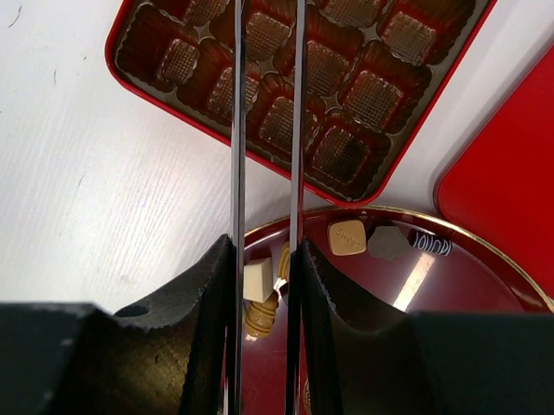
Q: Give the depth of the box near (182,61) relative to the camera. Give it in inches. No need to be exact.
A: 10 inches or so.
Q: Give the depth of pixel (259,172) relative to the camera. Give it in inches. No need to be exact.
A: 11 inches or so.
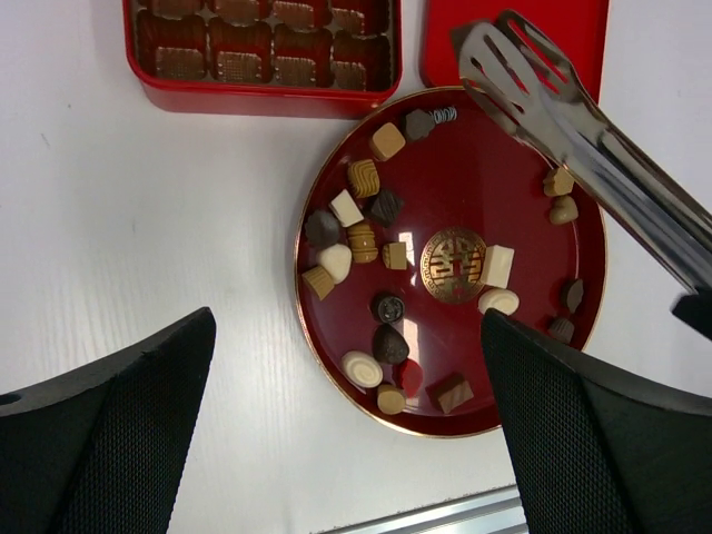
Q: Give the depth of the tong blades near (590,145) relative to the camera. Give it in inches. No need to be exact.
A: 8 inches or so.
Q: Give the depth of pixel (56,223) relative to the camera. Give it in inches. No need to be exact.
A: 12 inches or so.
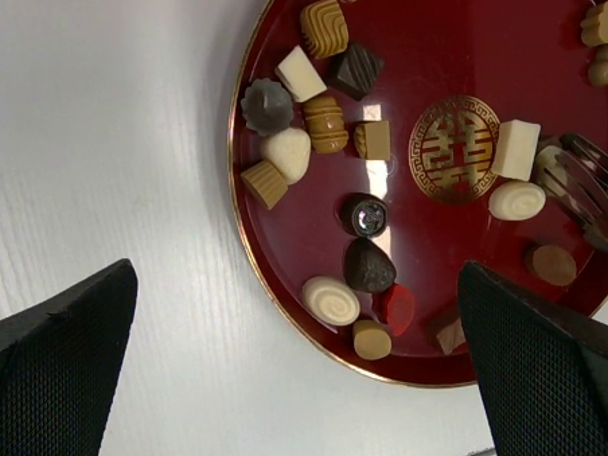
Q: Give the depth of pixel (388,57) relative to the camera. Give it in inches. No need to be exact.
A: 12 inches or so.
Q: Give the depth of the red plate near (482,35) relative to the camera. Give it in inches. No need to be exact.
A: 13 inches or so.
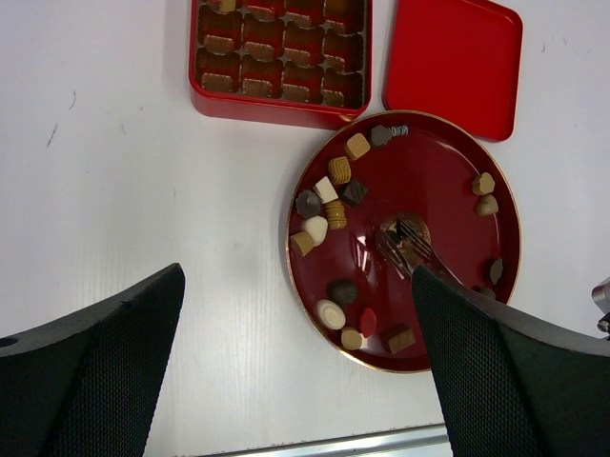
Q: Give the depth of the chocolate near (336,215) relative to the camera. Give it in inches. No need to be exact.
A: 16 inches or so.
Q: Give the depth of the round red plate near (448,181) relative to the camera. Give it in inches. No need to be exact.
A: 19 inches or so.
